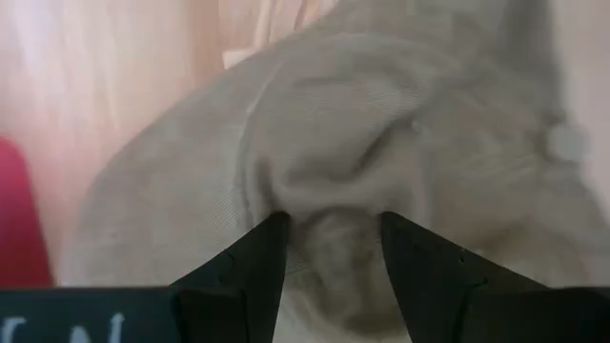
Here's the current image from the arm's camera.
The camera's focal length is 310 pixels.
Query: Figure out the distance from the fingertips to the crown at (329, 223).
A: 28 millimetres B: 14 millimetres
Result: B
